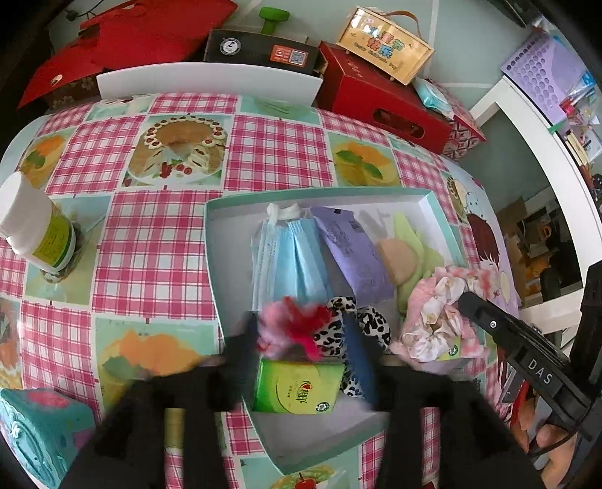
> Which has the larger depth value, point (265, 173) or the leopard-print scrunchie? Answer n/a if you can't see it.
Probably point (265, 173).
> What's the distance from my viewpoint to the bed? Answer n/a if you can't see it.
n/a
> beige puff visible? True or false?
True
> Locate the green tissue pack with one point. Answer n/a if you can't see it.
(297, 386)
> How far off is point (378, 154) from whoever took this picture?
Somewhere near 12.2 inches.
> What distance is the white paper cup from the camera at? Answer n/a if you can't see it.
n/a
> What's the range from the camera to point (196, 122)?
Approximately 9.1 inches.
